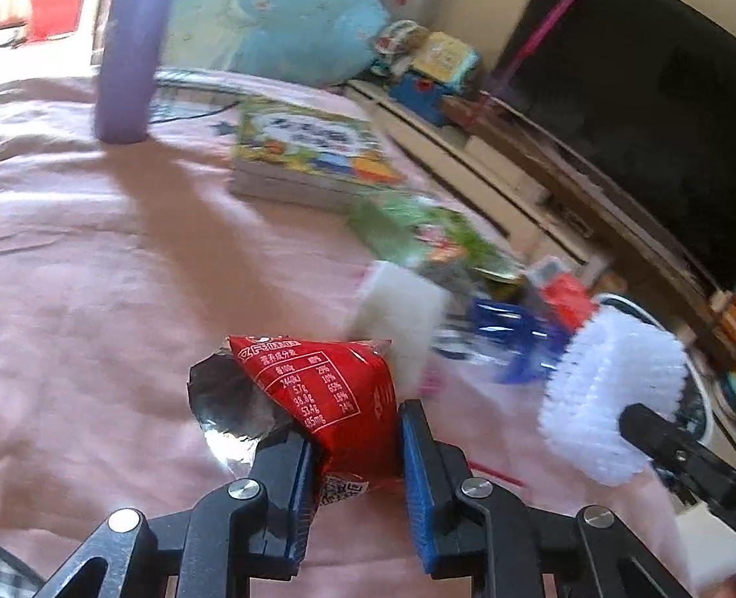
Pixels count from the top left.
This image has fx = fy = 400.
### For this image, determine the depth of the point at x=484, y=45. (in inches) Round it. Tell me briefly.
The point at x=484, y=45 has a depth from the camera of 48in.

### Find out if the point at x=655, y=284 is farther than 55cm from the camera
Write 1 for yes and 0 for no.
1

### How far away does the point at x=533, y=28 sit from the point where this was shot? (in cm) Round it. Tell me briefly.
The point at x=533, y=28 is at a depth of 98cm.

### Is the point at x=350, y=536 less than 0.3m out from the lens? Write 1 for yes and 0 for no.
1

